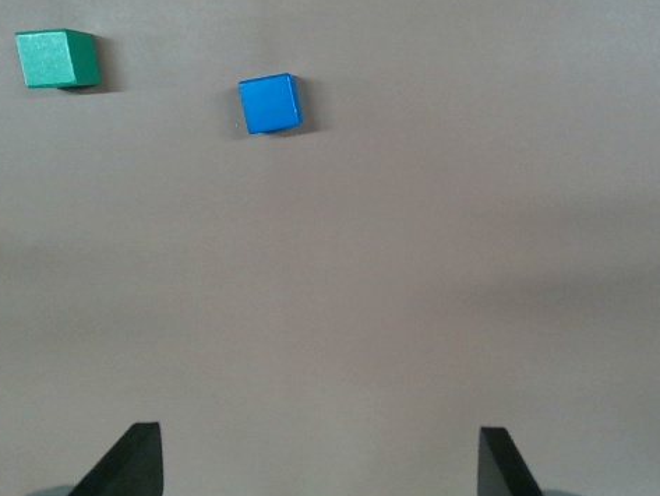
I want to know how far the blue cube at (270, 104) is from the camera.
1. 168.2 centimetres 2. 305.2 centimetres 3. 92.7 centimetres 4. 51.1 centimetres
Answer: 4. 51.1 centimetres
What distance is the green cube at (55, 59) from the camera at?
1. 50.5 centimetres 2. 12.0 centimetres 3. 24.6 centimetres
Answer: 1. 50.5 centimetres
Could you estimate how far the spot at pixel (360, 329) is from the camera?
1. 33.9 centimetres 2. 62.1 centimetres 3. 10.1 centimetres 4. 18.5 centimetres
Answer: 2. 62.1 centimetres
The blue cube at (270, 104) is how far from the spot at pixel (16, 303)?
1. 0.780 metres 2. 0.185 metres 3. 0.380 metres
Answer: 3. 0.380 metres
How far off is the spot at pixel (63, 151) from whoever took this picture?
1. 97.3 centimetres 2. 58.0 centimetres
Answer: 2. 58.0 centimetres
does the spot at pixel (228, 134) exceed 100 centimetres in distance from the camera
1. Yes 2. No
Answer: 2. No
